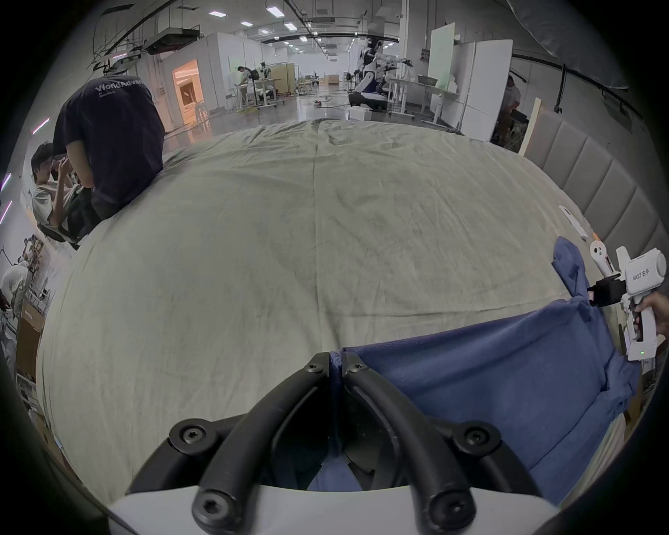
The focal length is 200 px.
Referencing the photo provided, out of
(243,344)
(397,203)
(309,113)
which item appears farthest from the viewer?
(309,113)

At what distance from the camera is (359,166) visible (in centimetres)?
38.9

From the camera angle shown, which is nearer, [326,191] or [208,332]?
[208,332]

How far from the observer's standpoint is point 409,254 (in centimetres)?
25.9

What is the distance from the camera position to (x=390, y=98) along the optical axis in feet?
8.637

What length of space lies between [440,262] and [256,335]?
250 mm

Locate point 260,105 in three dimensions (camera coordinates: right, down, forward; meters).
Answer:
(-1.825, -3.972, 3.543)

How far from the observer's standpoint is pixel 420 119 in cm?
252.6

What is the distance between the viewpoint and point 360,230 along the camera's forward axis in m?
0.283

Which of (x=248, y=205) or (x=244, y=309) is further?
(x=248, y=205)

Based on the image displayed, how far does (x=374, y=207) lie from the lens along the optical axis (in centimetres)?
31.3

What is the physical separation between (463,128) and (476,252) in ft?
11.605

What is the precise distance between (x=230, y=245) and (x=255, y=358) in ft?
0.565

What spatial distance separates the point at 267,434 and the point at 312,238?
0.249 meters

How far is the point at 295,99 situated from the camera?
384.7cm

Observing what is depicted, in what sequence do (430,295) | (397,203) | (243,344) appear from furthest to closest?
(397,203) > (430,295) > (243,344)

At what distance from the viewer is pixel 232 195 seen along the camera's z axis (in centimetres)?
34.4

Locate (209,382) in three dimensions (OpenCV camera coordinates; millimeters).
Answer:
(-135, 123, 163)

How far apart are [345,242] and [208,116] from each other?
22.134 ft

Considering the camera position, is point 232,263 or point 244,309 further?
point 232,263

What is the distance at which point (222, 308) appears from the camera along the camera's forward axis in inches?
8.38

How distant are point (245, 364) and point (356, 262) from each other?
17.8cm

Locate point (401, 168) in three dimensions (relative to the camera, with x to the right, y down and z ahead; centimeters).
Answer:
(14.9, -22.4, 39.2)
